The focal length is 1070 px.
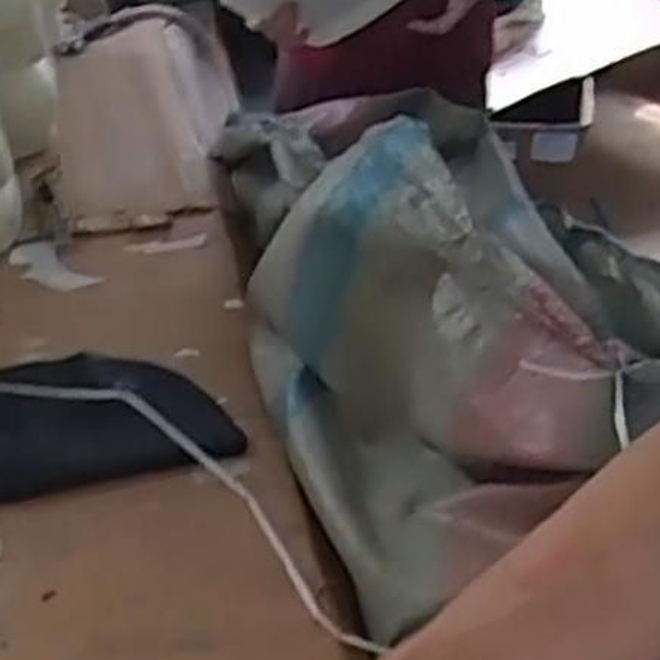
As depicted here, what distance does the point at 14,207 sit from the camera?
1327 mm

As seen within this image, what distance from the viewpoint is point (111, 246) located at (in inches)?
52.64

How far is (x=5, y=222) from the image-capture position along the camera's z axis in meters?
1.326

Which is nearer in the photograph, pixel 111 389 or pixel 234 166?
pixel 111 389

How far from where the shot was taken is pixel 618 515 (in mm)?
454

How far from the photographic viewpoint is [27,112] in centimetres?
141.0

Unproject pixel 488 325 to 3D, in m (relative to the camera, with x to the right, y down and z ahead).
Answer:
(0.139, -0.004, 0.956)

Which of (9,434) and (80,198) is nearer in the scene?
(9,434)

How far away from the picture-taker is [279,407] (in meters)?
1.094

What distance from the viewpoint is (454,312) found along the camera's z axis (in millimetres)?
967

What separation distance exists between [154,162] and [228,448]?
0.758 metres

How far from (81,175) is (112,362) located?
1.393 feet

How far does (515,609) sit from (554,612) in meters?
0.016

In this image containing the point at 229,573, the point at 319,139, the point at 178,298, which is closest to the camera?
the point at 229,573

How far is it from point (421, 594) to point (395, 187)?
1.208 feet

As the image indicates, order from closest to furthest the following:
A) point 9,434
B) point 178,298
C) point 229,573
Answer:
point 229,573
point 9,434
point 178,298

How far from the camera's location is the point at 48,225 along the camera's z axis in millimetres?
1331

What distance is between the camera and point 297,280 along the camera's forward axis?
1109 mm

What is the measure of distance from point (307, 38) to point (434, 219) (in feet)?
1.910

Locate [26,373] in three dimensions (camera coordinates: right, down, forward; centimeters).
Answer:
(-32.5, 4.6, 113.4)

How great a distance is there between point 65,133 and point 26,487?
652mm

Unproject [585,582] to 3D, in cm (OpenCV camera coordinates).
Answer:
(10.0, 9.9, 43.0)

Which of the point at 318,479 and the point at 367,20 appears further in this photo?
the point at 367,20
